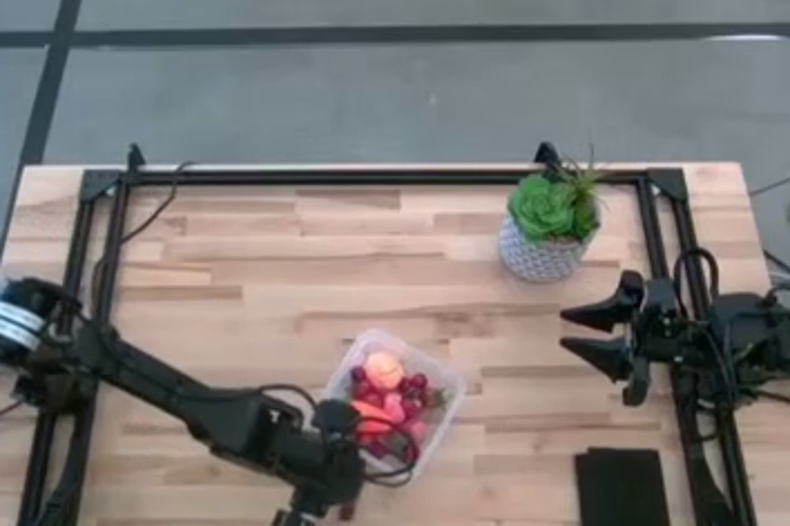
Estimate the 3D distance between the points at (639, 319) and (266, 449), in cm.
47.3
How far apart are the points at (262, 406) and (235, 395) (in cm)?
3.5
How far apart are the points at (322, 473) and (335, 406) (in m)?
0.174
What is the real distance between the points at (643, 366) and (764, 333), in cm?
12.5
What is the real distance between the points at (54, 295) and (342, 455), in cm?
34.5
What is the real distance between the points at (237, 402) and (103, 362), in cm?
15.1
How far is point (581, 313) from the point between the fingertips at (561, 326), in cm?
3.3
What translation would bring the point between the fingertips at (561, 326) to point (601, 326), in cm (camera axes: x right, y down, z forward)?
5.7, 0.2, 2.3
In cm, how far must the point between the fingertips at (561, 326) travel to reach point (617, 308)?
7.3
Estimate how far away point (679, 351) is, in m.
0.830
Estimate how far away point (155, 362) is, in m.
0.713
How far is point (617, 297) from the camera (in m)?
0.879
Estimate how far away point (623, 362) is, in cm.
81.6
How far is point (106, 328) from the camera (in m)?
0.683
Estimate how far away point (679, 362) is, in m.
0.839
